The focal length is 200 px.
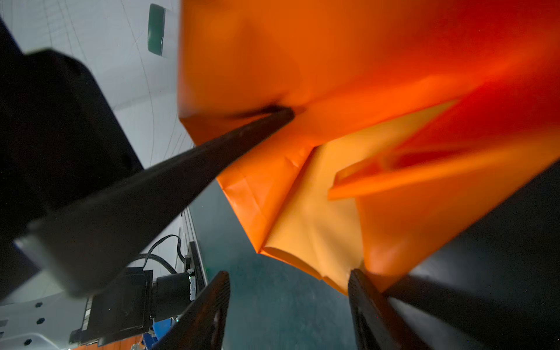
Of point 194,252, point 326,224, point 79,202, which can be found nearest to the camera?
point 79,202

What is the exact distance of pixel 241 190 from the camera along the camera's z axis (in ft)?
0.40

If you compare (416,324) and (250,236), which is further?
(250,236)

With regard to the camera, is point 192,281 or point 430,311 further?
point 192,281

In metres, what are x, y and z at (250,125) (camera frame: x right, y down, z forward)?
(-0.015, -0.016, 0.079)

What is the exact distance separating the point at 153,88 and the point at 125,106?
75 mm

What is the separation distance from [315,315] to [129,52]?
1.984 feet

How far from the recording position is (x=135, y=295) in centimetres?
28.3

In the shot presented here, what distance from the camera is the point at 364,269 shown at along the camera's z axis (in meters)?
0.09

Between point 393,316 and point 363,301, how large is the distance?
0.01 m

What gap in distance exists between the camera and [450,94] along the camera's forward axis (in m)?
0.06

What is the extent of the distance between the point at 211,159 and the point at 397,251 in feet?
0.27

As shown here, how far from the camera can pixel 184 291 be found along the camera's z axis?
32.5cm

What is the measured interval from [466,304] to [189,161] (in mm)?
99

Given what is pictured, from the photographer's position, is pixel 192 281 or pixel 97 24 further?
pixel 97 24

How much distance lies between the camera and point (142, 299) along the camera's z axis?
0.28 metres

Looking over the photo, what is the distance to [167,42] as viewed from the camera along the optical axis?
37.7cm

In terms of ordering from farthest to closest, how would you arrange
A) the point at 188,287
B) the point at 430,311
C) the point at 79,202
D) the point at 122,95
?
the point at 122,95
the point at 188,287
the point at 430,311
the point at 79,202

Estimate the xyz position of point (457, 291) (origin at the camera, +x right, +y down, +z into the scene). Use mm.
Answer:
(56, 38, 65)

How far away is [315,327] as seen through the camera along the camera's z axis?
0.380 ft

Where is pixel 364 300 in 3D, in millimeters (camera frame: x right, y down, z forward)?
(29, 48, 76)

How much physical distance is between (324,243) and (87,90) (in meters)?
0.13

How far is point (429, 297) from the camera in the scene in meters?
0.07
